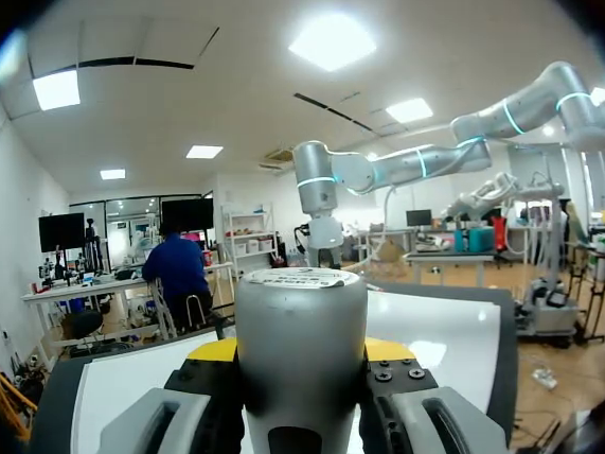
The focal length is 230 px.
Does the probe at pixel column 300, row 363 appear closer to the camera than the surface at column 230, row 232 in this picture?
Yes.
is the surface at column 349, row 53 closer than 4 m to the camera
Yes.
Tell me the distance from the viewpoint to the surface at column 160, row 278.
1.46 m.
How far does the probe at pixel column 300, row 363 sit from the surface at column 230, row 232?
4.98 m.
The surface at column 319, row 77 — depth?
2.11 m.
How far is the surface at column 410, row 315 from where the picture was taken?
0.49 m.
I'd like to know how much farther the surface at column 401, row 217 is than the surface at column 139, row 367 from where the camera is.
4.73 m.
